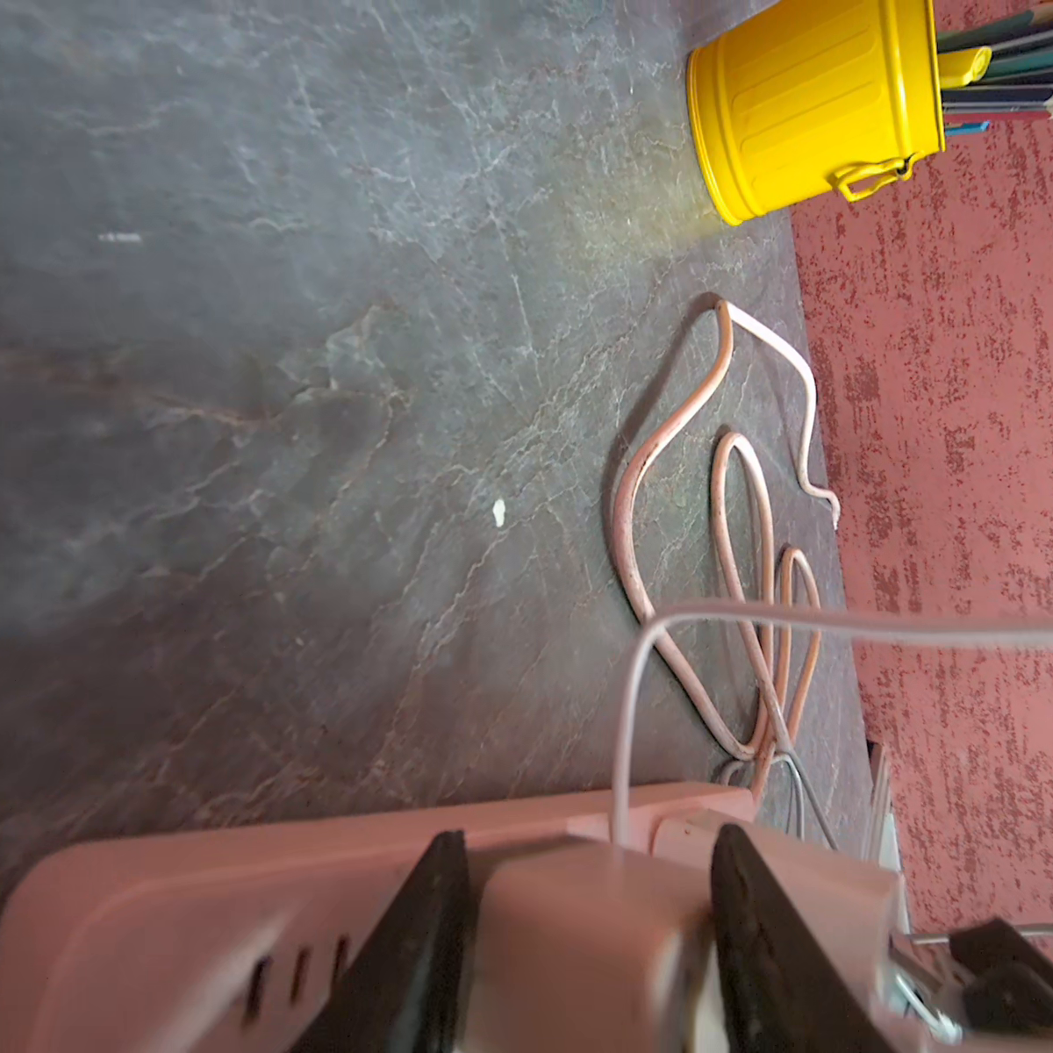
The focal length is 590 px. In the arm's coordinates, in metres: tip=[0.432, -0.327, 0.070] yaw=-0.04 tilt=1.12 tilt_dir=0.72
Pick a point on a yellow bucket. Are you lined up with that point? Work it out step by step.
Yellow bucket: at (813, 89)
Where the gripper would land if lowered vertically: (588, 856)
Offset right in the image ≈ 0.184 m
Offset up in the image ≈ 0.287 m
Image right, in the arm's axes = (cos(yaw), sin(yaw)) = (cos(-0.04), sin(-0.04)) = (0.999, -0.040)
Image up, in the arm's axes = (-sin(yaw), cos(yaw)) = (0.040, 0.999)
Move = offset right × image right + offset up × image up = 0.184 × (0.999, -0.040) + 0.287 × (0.040, 0.999) = (0.195, 0.279) m
Target = tip + move = (0.432, -0.327) + (0.195, 0.279) = (0.627, -0.048) m
Distance to move = √(0.195² + 0.279²) = 0.340 m
Lined up (within 0.02 m)? 0.340 ≥ 0.02, so no
